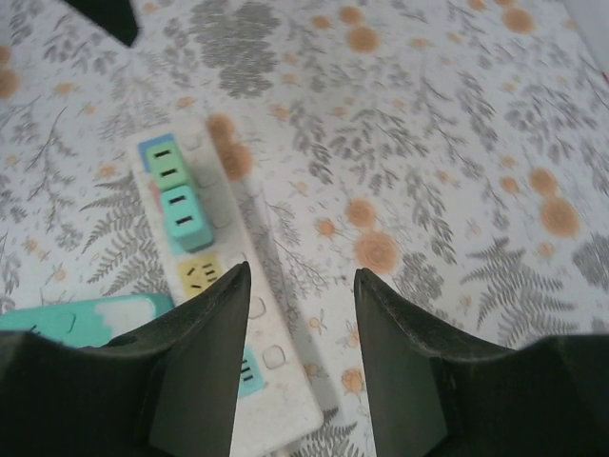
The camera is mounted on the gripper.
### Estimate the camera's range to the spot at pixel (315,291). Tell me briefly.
Looks like 0.343m.

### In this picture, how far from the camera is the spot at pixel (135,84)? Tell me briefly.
Approximately 0.409m.

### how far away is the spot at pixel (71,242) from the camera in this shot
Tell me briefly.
That's 0.347m.

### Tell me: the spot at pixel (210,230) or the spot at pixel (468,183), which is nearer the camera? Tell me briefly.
Pretty sure it's the spot at pixel (210,230).

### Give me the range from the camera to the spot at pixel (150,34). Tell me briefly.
0.433m or so.

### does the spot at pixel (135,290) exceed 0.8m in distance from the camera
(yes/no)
no

